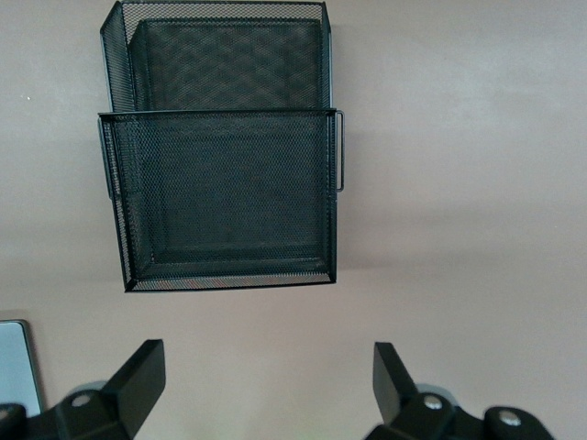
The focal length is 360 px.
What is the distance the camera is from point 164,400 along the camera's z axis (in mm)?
613

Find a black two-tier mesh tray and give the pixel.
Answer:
[215, 112]

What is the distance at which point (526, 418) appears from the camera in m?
0.095

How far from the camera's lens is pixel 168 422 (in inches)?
24.54

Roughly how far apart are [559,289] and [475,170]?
0.273 meters

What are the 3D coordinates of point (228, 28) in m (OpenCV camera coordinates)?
(-0.093, -0.267, 0.488)

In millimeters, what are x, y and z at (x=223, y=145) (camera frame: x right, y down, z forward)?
(-103, -108, 503)

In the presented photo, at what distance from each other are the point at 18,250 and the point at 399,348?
2.093 feet

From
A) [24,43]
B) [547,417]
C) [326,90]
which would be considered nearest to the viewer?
[326,90]

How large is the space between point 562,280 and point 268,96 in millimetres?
587

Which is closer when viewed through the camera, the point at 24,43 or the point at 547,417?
the point at 24,43

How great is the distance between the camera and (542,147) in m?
0.558

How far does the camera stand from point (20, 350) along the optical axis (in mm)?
569

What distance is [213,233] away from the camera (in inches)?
21.32

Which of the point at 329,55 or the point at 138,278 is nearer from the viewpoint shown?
the point at 329,55

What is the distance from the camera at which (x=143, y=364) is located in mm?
128

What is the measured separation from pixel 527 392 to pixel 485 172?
0.432 metres

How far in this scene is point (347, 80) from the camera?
1.696 feet
